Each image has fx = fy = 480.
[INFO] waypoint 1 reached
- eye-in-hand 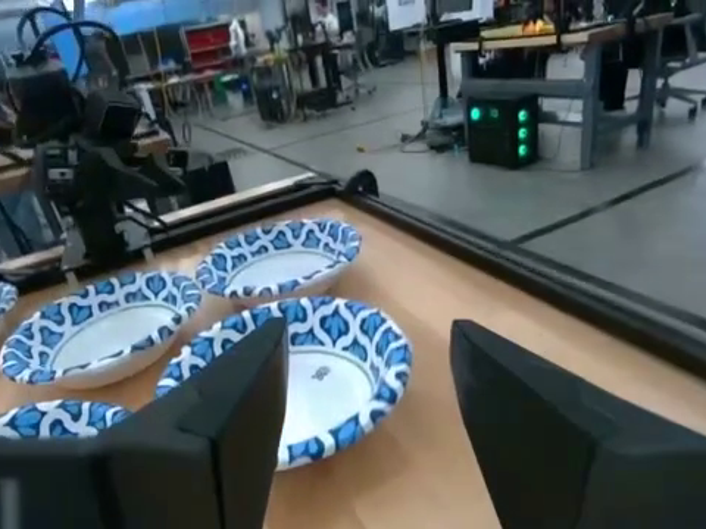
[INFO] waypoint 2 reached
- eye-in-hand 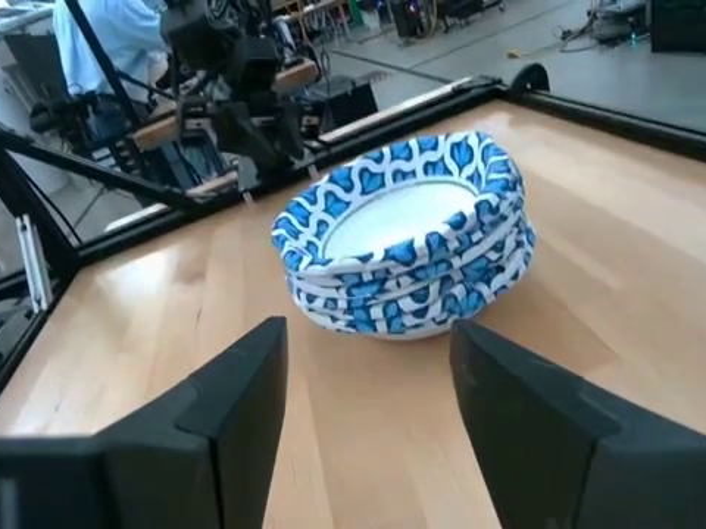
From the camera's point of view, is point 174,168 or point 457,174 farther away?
point 174,168
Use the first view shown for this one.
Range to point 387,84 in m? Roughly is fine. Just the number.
6.5
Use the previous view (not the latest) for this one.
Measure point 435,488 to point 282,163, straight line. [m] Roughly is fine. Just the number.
4.8
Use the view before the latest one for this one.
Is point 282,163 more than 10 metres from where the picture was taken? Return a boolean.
false
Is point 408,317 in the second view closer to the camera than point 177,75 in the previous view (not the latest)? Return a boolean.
true
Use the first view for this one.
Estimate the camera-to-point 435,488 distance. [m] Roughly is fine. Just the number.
0.3
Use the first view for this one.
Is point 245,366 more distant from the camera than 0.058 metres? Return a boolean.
true
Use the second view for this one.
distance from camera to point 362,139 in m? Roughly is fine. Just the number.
0.8
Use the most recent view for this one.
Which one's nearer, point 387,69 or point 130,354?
point 130,354
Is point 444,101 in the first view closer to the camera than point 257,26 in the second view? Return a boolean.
false
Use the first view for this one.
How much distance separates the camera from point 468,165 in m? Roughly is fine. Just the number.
4.5
